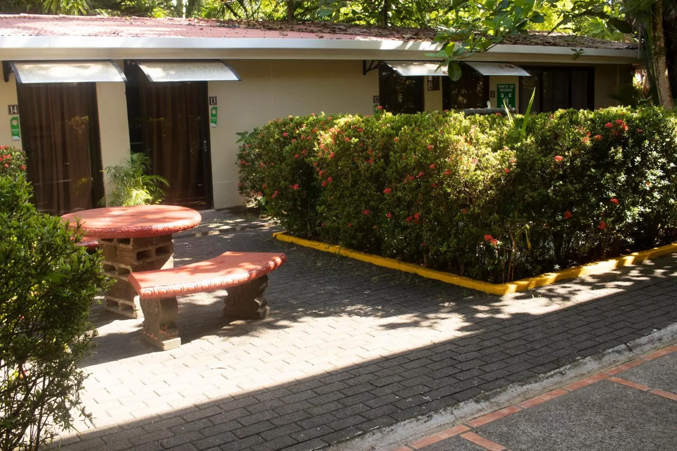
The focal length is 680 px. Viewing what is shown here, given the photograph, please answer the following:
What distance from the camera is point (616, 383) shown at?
196 inches

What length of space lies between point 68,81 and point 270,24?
680cm

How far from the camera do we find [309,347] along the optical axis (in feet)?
18.9

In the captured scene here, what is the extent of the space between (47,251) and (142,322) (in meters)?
3.34

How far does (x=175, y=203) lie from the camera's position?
12852 millimetres

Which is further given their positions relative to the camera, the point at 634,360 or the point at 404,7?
the point at 404,7

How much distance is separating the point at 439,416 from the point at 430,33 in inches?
549

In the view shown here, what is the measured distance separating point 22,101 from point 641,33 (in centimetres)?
1418

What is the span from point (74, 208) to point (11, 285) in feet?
29.4

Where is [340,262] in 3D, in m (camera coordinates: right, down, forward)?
(0.03, 0.48, 8.76)

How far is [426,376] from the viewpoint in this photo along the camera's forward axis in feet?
16.5

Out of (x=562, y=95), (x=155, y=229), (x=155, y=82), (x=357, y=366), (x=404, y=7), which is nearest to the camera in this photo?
(x=357, y=366)

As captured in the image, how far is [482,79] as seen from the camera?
1711 cm

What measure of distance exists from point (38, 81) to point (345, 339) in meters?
6.66

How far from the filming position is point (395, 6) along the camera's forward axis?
24906 millimetres

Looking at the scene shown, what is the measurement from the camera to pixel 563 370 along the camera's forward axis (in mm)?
5090

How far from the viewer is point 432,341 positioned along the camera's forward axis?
580cm

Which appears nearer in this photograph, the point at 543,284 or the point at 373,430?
the point at 373,430

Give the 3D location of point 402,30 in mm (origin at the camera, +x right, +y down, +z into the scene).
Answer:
(1669, -5065, 17734)

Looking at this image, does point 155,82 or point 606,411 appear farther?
point 155,82

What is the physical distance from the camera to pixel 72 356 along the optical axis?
3.53m

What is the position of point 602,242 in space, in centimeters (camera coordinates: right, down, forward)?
(317, 20, 820)

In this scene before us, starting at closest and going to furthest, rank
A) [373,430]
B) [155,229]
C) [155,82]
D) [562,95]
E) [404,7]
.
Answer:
[373,430]
[155,229]
[155,82]
[562,95]
[404,7]
